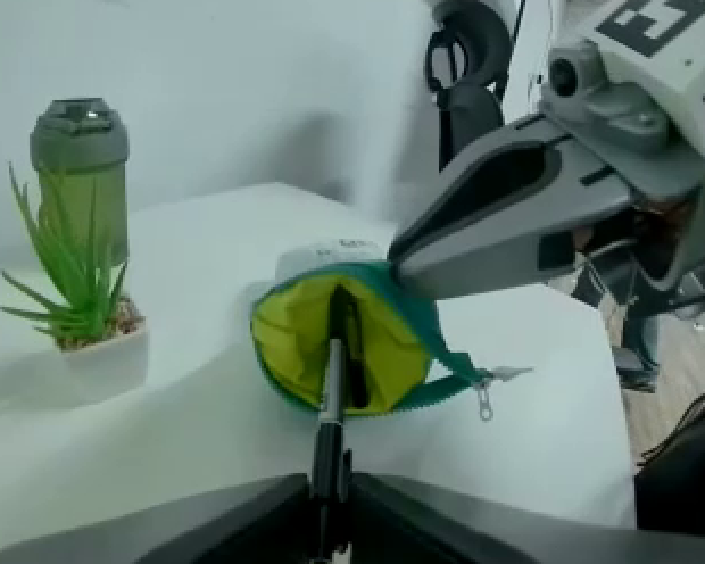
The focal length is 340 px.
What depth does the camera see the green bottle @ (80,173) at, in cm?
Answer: 23.1 cm
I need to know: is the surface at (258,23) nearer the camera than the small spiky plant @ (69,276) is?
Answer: No
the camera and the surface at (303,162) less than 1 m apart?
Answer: Yes
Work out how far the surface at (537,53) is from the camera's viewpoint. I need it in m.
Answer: 1.467 m
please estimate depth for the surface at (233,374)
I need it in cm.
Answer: 21.6 cm
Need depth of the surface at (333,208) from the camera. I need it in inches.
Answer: 22.6 in
